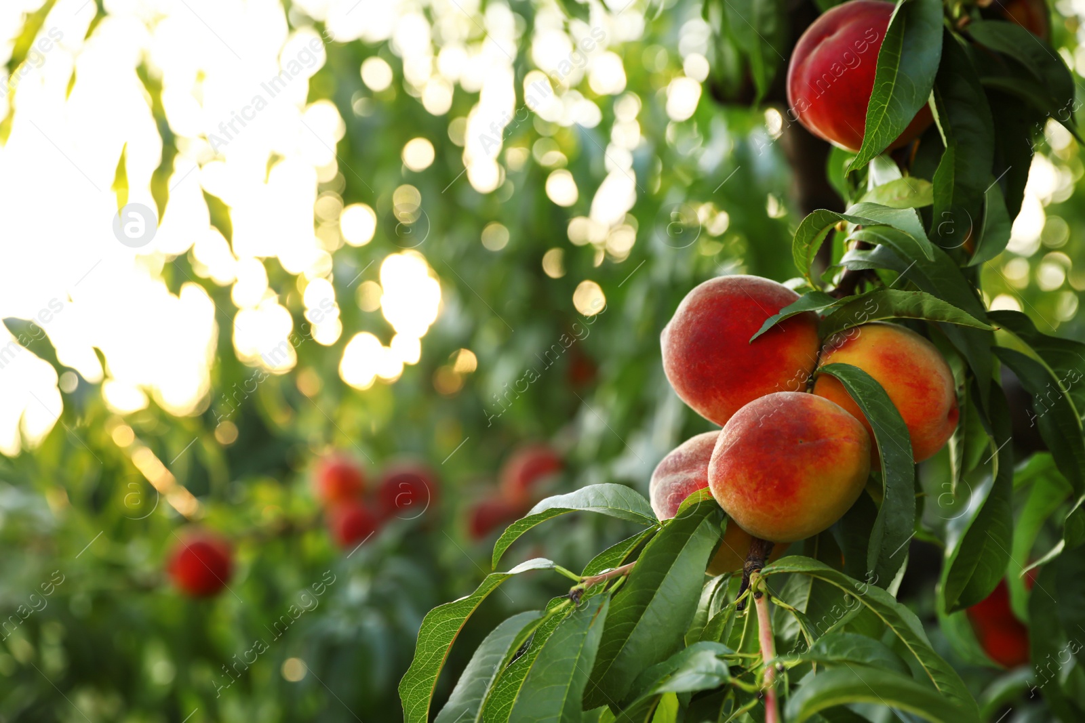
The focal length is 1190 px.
The camera depth at the green leaf at pixel (982,522) is 519 mm.
From the viewpoint of this photo, the ripe peach at pixel (730,349) is 512 mm away.
Looking through the camera, point (831,93) is about 553 mm away.
From the ripe peach at pixel (730,349) to the green leaf at pixel (982,522) it is 135 mm.
As far as I can tell, point (725,308) is 518 mm from the camera.
The range from the camera to point (928,400) is 488 mm.
In the real scene, point (1071,593) and point (928,400) are separated by 189 mm, point to point.
The actual distance between point (725,308) and point (831,93) is close to 121 mm.
